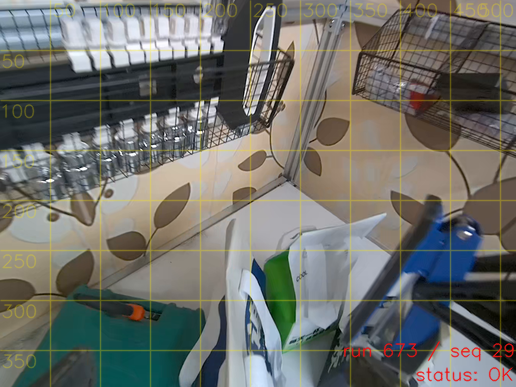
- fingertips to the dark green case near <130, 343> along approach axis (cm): 21
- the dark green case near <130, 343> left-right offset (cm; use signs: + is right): -14
